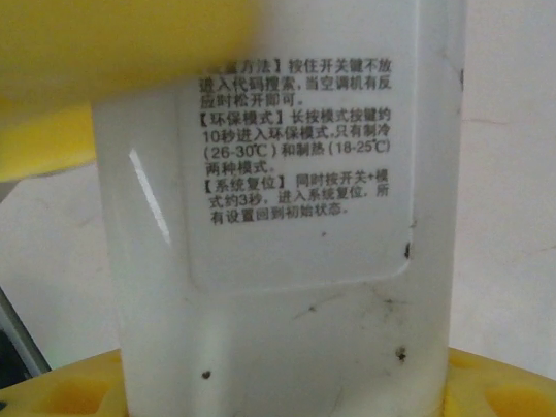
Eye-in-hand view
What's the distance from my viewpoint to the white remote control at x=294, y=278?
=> About 57 mm.
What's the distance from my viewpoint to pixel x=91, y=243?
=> About 449 mm.
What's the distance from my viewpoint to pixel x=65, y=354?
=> About 401 mm.
